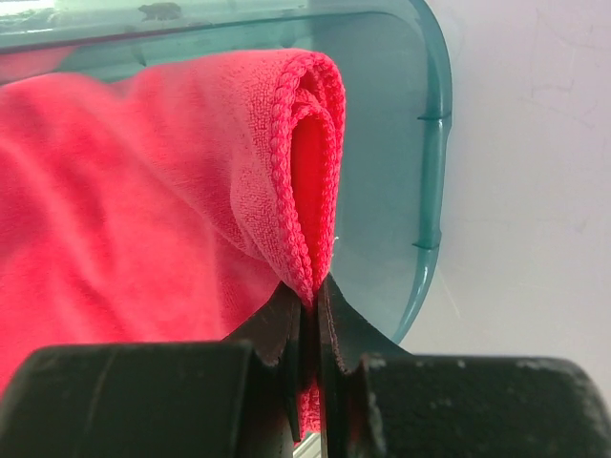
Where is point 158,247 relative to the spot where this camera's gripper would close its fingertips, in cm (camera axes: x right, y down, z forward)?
(-7.2, -1.2, 2.8)

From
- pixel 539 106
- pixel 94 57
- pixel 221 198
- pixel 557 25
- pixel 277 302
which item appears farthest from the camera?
pixel 539 106

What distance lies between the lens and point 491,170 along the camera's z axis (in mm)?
247

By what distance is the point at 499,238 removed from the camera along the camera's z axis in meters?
0.263

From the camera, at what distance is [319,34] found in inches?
9.55

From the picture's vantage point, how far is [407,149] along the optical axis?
0.867 feet

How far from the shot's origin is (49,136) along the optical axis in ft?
0.526

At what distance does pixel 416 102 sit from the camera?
243 millimetres

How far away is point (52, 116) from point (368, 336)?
0.162 meters

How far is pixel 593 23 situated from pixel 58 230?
272 millimetres

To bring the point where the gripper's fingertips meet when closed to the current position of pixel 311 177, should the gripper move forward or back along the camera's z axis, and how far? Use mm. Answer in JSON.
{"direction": "back", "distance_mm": 32}

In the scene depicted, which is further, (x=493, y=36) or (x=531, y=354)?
(x=531, y=354)

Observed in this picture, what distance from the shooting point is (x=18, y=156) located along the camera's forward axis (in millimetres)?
157

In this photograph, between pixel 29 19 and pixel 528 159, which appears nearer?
pixel 29 19

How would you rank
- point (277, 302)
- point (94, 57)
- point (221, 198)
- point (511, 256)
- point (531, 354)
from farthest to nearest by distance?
point (531, 354)
point (511, 256)
point (94, 57)
point (221, 198)
point (277, 302)

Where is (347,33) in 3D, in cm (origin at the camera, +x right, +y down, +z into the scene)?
(2.1, -12.7, 23.5)

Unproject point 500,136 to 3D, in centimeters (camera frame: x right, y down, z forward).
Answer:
(11.8, -6.1, 23.3)

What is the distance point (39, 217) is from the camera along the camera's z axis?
0.547ft

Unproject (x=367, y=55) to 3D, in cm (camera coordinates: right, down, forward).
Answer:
(3.5, -11.5, 24.0)

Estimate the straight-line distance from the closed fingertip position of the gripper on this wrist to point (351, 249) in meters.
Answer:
0.191

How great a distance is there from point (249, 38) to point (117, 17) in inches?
2.89

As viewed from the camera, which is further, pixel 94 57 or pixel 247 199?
pixel 94 57

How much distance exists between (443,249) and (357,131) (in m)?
0.116

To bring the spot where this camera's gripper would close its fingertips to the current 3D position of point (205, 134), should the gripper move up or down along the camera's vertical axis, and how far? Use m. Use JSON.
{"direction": "up", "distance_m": 0.056}

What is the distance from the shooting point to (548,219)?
23.4 cm

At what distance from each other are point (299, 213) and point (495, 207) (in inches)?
7.43

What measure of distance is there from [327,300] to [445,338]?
0.270 meters
